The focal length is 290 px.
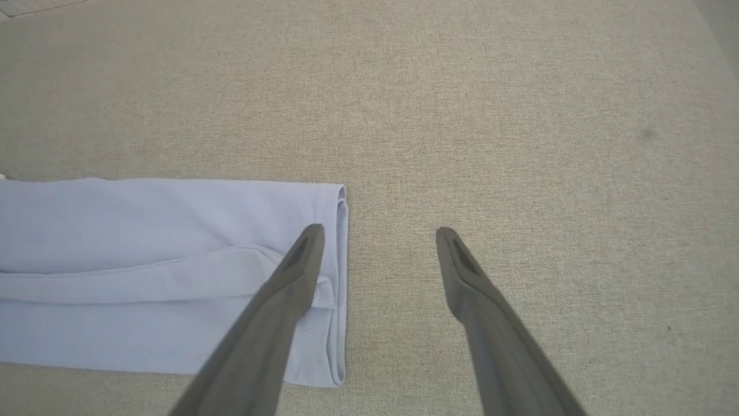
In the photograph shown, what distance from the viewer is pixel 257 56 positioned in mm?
263

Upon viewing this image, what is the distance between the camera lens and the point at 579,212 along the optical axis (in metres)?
0.21

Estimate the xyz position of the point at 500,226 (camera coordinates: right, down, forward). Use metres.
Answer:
(0.096, 0.014, 0.207)

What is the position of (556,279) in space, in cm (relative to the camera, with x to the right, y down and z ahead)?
(13.0, 5.0, 19.6)

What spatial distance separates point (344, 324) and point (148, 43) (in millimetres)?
342

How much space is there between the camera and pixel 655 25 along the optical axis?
0.25 metres

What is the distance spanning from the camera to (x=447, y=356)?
19.3 centimetres

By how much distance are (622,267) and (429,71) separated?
0.21m

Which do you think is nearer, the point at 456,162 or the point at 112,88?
the point at 456,162

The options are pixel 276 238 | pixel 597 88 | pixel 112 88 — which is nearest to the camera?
pixel 276 238

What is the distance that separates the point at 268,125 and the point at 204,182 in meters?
0.07

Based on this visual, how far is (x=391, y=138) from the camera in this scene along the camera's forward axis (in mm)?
229

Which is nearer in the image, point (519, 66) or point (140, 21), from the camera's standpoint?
point (519, 66)

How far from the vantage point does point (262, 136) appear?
23.8 centimetres

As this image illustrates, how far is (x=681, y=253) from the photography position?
19.5 cm

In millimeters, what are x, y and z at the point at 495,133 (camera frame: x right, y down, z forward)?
(99, -59, 224)

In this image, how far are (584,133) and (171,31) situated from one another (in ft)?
1.32

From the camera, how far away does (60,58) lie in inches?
11.61

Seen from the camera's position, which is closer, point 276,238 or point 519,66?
point 276,238

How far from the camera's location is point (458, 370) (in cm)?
19.1

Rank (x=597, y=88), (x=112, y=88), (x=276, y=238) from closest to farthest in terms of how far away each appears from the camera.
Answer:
(x=276, y=238)
(x=597, y=88)
(x=112, y=88)

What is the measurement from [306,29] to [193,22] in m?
0.13
